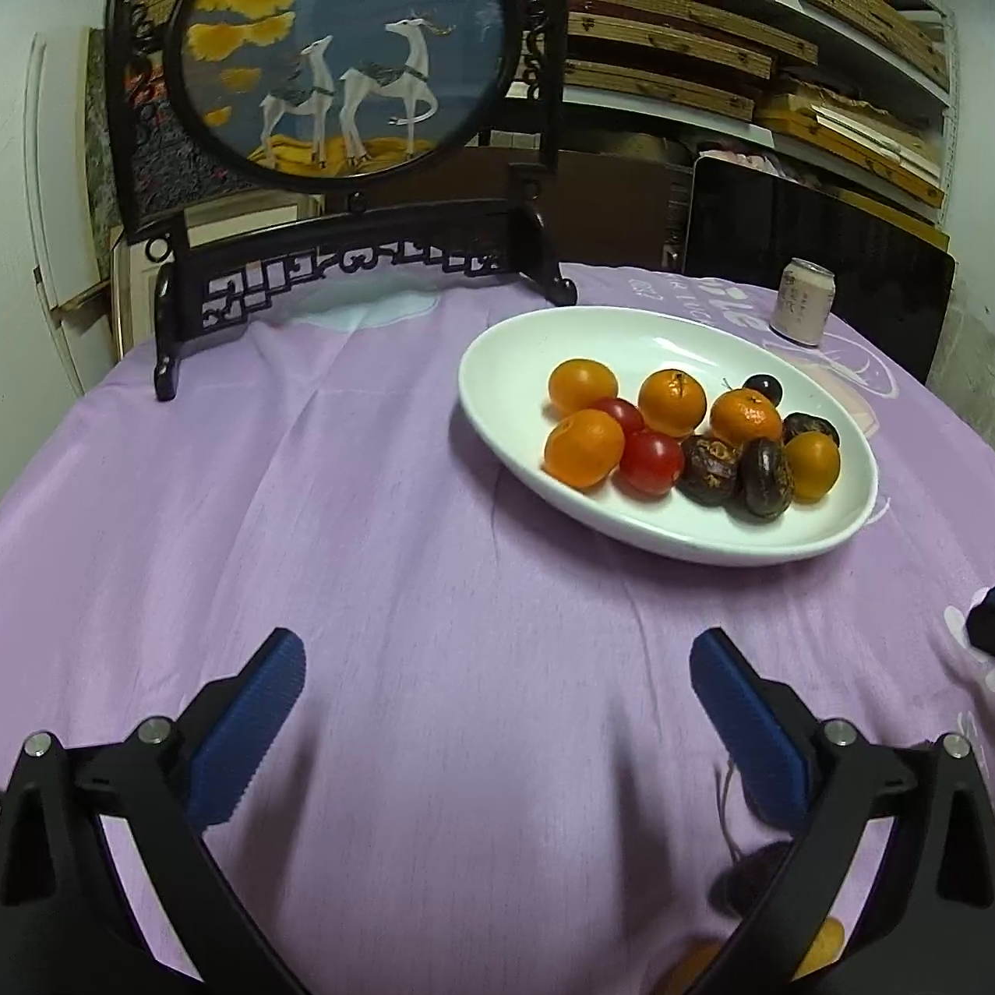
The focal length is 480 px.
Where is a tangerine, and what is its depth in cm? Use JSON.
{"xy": [583, 448], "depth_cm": 21.0}
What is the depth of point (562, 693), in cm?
15.8
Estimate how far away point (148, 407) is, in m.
0.292
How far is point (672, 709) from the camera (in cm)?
15.2
